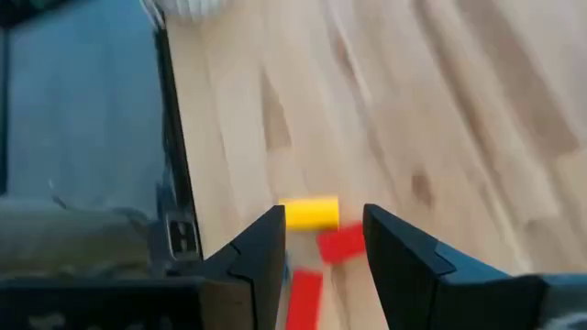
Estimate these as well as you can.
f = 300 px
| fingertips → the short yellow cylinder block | 7 inches. |
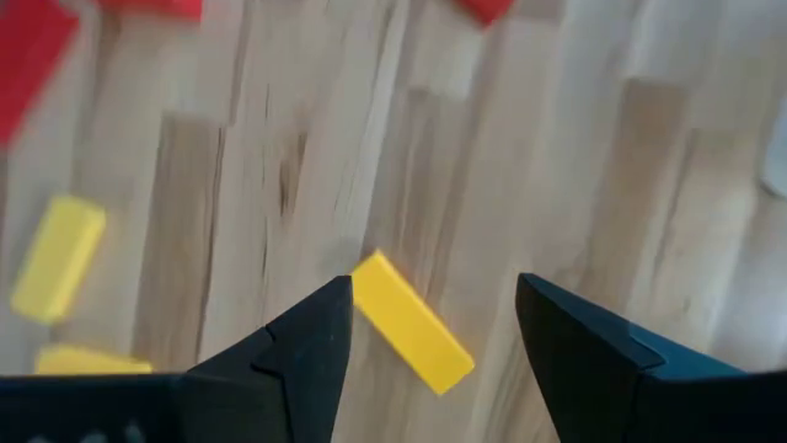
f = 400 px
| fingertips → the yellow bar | 5 inches. |
